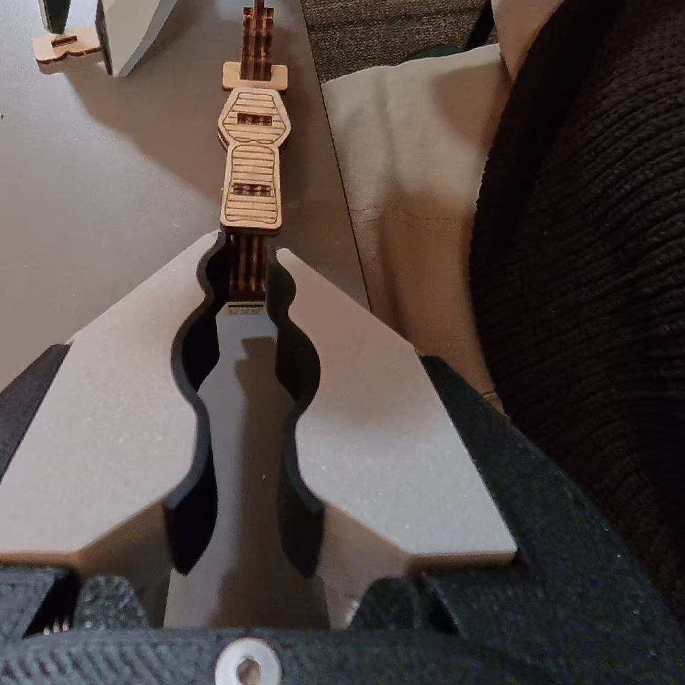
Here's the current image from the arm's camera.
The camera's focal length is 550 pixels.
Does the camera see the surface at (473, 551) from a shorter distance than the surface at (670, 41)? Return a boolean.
True
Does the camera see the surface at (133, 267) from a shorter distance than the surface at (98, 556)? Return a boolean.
False
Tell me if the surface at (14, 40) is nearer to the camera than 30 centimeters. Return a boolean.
True
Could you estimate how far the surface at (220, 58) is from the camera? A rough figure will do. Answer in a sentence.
Along the camera's viewing axis, the surface at (220, 58) is 19 centimeters out.
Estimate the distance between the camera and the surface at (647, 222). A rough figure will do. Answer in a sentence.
From the lens, the surface at (647, 222) is about 17 centimeters away.
